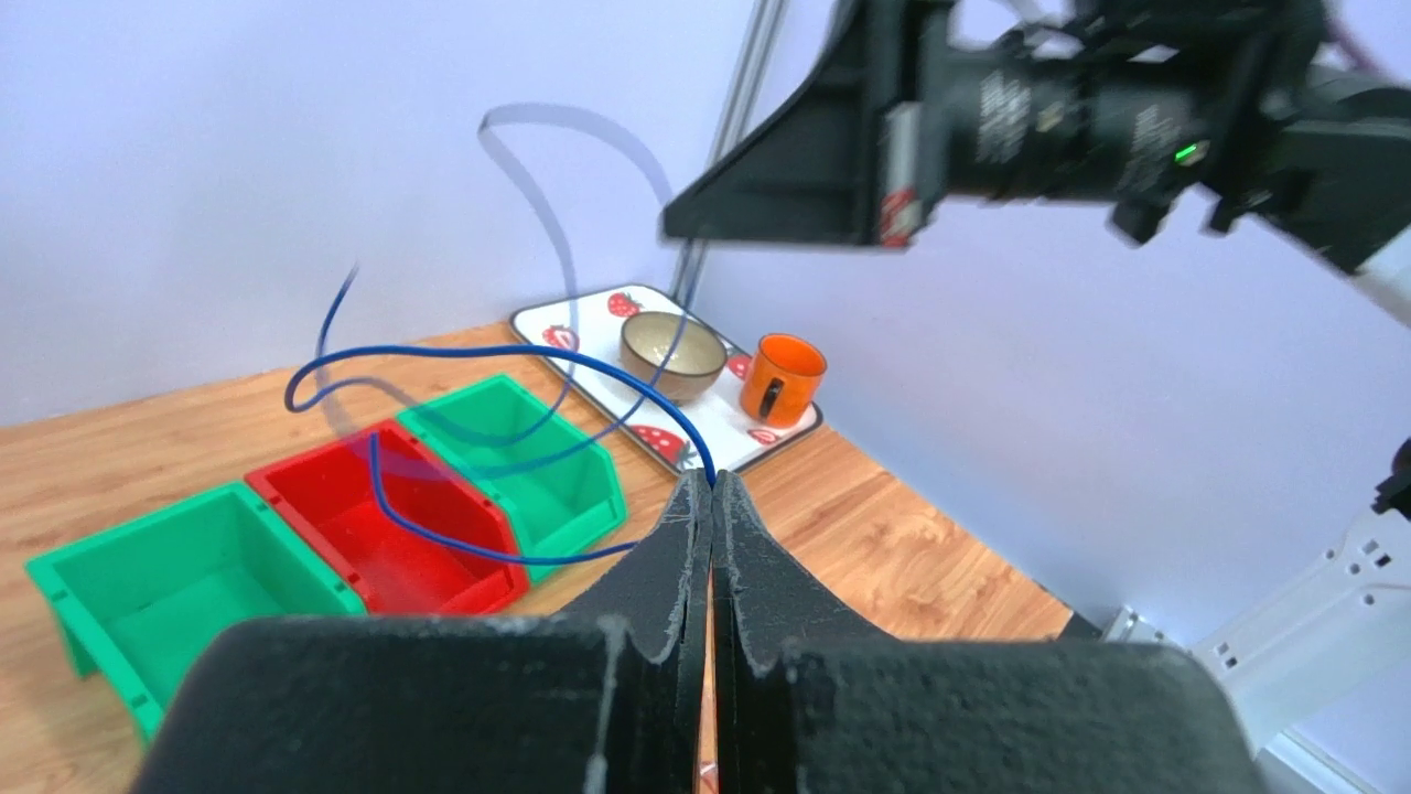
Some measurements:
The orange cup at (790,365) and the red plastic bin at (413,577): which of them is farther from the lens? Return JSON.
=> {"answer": "orange cup"}
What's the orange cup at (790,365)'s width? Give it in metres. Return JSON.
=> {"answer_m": 0.084}
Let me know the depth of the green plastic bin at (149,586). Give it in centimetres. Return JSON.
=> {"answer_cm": 47.9}
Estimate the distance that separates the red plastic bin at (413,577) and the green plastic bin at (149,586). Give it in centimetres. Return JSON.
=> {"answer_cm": 16.9}
